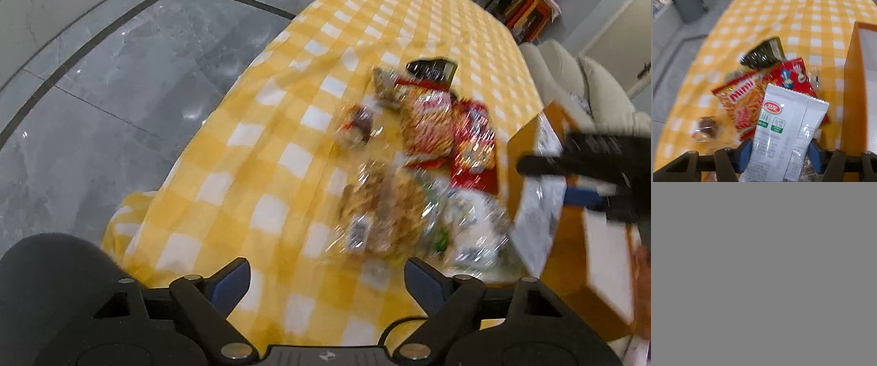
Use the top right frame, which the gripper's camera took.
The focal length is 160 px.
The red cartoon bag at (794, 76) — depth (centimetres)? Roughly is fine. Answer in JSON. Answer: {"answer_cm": 27}
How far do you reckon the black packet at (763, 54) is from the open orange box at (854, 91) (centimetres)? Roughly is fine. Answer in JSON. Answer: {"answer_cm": 19}
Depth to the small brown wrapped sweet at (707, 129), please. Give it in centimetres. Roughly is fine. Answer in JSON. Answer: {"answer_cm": 27}
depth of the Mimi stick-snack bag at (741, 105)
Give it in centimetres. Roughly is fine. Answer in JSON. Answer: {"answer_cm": 26}
